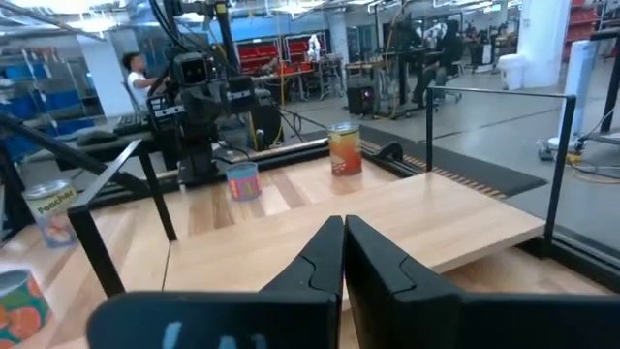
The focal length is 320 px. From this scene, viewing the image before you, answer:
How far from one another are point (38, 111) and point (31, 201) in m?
3.871

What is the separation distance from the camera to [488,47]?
413.8 centimetres

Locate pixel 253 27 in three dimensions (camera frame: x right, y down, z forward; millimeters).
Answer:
(-757, -1815, 3840)

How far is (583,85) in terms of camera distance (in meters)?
2.770

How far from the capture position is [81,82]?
135.42 inches

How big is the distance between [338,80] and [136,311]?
438.6 centimetres

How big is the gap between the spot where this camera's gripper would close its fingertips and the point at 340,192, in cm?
49.4

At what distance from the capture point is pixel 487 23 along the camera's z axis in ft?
13.318

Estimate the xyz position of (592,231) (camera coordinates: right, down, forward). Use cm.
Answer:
(159.7, 31.7, 180.2)

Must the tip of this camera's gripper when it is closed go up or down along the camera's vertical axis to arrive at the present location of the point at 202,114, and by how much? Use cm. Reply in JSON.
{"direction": "up", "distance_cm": 12.4}

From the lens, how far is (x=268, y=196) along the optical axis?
632 mm

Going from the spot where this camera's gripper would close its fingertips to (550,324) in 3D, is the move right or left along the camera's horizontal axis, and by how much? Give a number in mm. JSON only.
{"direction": "right", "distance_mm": 16}

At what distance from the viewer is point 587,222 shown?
1890 millimetres

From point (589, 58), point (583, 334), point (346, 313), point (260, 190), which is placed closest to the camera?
point (583, 334)

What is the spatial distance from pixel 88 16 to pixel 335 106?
2.875 m

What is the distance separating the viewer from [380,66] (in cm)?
415.7

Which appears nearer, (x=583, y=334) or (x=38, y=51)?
(x=583, y=334)

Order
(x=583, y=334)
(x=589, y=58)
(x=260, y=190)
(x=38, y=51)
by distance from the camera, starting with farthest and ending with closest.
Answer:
(x=38, y=51) → (x=589, y=58) → (x=260, y=190) → (x=583, y=334)

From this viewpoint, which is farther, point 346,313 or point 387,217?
point 387,217

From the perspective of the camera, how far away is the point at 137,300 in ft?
0.116

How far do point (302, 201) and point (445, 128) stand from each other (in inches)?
134.27

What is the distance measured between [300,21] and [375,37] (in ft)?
3.183

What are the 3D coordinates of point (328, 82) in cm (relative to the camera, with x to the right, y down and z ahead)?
(18.2, -124.6, 421.6)

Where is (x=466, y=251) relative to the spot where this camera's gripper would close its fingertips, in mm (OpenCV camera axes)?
(141, 57, 205)

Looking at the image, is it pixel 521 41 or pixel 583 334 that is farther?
pixel 521 41

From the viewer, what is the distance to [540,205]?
2.158m

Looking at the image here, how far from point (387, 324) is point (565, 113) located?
33.5 centimetres
